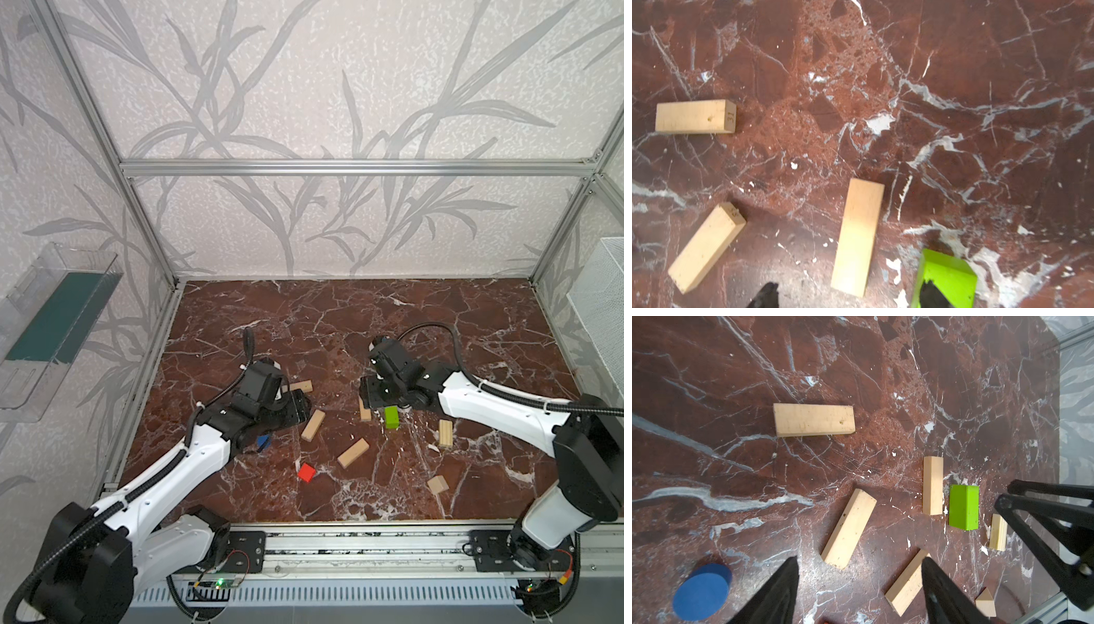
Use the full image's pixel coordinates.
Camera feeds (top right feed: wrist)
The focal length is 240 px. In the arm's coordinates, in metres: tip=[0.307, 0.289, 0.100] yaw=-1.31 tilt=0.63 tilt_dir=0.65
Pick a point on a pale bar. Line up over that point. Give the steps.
Pale bar: pixel (858, 236)
Where the gripper would land: (871, 247)
Gap right in the picture ≈ -0.010 m
Gap up in the picture ≈ 0.007 m
Picture right, in the arm's axes = (cos(yaw), sin(yaw)) = (cos(-1.31), sin(-1.31)) = (0.258, -0.966)
Picture up, in the arm's axes = (-sin(yaw), cos(yaw)) = (0.966, 0.258)
Move = gap right * picture right + gap up * picture up = -0.010 * (0.258, -0.966) + 0.007 * (0.966, 0.258) = (0.004, 0.011) m
New position = tip + move = (0.307, 0.289) + (0.004, 0.011) = (0.311, 0.300) m
Length of the move = sqrt(0.004^2 + 0.011^2) = 0.012 m
Lined up already (within 0.02 m)? 0.012 < 0.02, so yes
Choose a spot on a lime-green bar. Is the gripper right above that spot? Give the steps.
Lime-green bar: pixel (957, 288)
Where the gripper would land: (871, 247)
Gap right in the picture ≈ 0.053 m
Gap up in the picture ≈ -0.015 m
Picture right, in the arm's axes = (cos(yaw), sin(yaw)) = (cos(-1.31), sin(-1.31)) = (0.258, -0.966)
Picture up, in the arm's axes = (-sin(yaw), cos(yaw)) = (0.966, 0.258)
Move = gap right * picture right + gap up * picture up = 0.053 * (0.258, -0.966) + (-0.015) * (0.966, 0.258) = (-0.001, -0.055) m
New position = tip + move = (0.307, 0.289) + (-0.001, -0.055) = (0.306, 0.234) m
Length of the move = sqrt((-0.001)^2 + (-0.055)^2) = 0.055 m
Lined up (within 0.02 m)? 0.055 >= 0.02, so no
